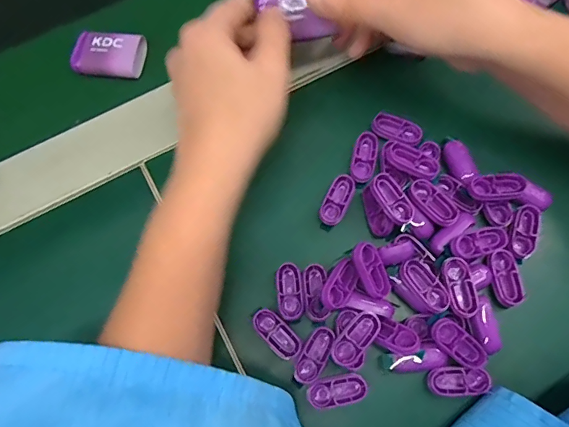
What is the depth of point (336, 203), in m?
0.28
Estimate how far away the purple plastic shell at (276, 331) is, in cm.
26.2
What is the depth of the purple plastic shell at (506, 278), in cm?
26.8
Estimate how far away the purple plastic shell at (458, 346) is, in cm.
24.9
